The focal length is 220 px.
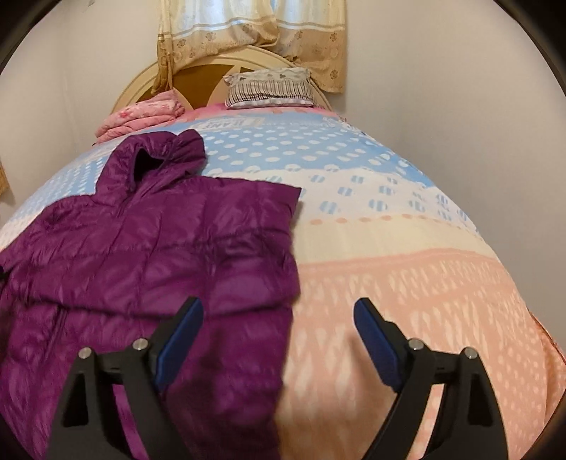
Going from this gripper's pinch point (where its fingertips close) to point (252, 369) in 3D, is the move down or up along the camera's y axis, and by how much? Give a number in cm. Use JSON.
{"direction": "down", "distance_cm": 4.1}

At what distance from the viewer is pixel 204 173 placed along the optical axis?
1.255 ft

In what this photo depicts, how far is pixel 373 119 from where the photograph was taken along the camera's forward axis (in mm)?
1491

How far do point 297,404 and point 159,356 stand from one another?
100mm

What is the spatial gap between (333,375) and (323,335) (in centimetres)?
3.4

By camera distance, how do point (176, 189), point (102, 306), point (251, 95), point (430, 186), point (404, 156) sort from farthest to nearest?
point (404, 156)
point (251, 95)
point (430, 186)
point (176, 189)
point (102, 306)

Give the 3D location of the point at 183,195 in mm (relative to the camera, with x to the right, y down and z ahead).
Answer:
(-128, -62, 278)

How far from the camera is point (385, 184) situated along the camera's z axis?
1.159ft

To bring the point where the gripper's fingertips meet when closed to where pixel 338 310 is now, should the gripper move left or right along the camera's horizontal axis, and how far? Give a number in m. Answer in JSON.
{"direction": "right", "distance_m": 0.050}

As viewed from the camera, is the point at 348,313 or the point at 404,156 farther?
the point at 404,156

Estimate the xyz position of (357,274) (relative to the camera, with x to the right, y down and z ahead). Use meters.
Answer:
(0.078, 0.033, 0.202)

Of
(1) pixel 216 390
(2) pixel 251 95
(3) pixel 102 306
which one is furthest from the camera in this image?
(2) pixel 251 95

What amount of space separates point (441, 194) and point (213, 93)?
1.569m

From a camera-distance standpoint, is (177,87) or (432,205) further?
(177,87)

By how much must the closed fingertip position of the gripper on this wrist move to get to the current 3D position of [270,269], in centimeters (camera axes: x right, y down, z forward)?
(-0.6, -1.3, 4.7)

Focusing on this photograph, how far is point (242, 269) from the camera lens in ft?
0.582

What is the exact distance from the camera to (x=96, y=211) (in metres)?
0.263

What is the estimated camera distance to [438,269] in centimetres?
19.8

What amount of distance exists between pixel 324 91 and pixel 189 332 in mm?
1771

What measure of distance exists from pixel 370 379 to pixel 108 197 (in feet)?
1.376

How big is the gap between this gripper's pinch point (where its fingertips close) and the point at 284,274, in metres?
0.054

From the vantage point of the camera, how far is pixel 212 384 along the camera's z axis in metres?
0.106

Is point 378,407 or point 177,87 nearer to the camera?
point 378,407

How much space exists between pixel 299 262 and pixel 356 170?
0.890ft

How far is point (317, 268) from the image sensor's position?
0.211 metres

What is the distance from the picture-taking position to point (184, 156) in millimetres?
376

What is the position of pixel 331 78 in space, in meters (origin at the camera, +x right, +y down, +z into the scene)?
(0.403, -1.200, 1.266)
